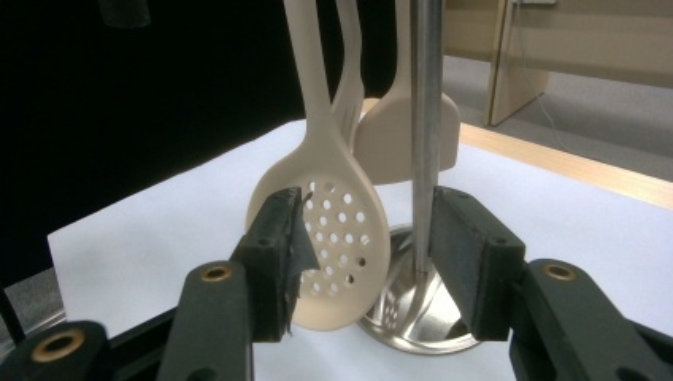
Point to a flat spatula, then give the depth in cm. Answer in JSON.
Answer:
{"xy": [397, 134], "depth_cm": 27.2}

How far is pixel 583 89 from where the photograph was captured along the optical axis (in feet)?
6.649

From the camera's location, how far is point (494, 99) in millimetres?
1743

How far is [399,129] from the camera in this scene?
269mm

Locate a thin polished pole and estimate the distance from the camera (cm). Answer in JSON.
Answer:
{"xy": [424, 103], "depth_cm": 21.7}

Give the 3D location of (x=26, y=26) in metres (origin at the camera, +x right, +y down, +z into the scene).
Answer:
(-0.604, -0.320, 0.671)

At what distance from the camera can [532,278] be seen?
0.066m

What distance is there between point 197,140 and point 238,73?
0.204m

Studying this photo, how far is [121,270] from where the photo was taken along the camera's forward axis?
37.8 centimetres

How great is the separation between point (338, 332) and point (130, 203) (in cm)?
35.9

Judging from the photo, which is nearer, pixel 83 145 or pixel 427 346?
pixel 427 346

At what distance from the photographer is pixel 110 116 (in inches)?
31.27

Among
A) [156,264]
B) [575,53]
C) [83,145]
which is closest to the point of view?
[156,264]

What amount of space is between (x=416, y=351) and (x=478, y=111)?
6.029 feet

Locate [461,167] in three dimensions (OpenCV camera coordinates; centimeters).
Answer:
(16.4, -3.0, 45.2)

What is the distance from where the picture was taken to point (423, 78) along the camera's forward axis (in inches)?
8.17

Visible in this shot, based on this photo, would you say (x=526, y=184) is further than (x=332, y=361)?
Yes

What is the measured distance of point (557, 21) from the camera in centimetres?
138.2

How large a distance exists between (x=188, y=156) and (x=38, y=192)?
35.1 cm
